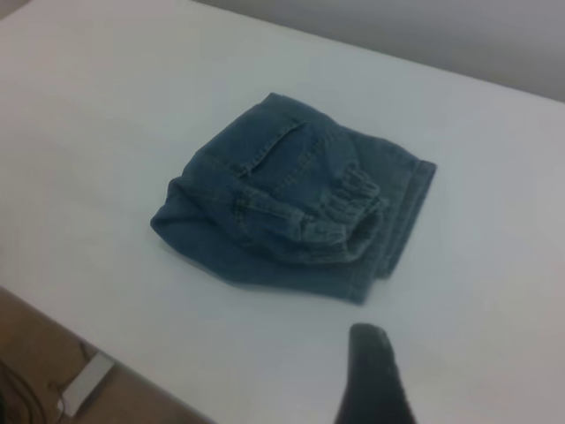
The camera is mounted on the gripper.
Q: Say the depth of the spot at (223, 329).
A) 895 mm B) 528 mm
A: B) 528 mm
Q: From this vantage point, how far off is the spot at (137, 143)?
A) 1436 mm B) 710 mm C) 1010 mm D) 499 mm
A: B) 710 mm
Q: How far is the spot at (428, 160) from where the picture was taken?
A) 1285 mm B) 650 mm
A: B) 650 mm
Q: What's the distance to the spot at (232, 347) from the camera position?
A) 1599 mm B) 908 mm C) 516 mm
A: C) 516 mm
Q: How far from the camera would you say the spot at (217, 252) is?
A) 575 mm B) 862 mm
A: A) 575 mm
Q: From the camera, how far is the spot at (169, 49)?
A) 840 mm B) 1426 mm C) 291 mm D) 495 mm
A: A) 840 mm
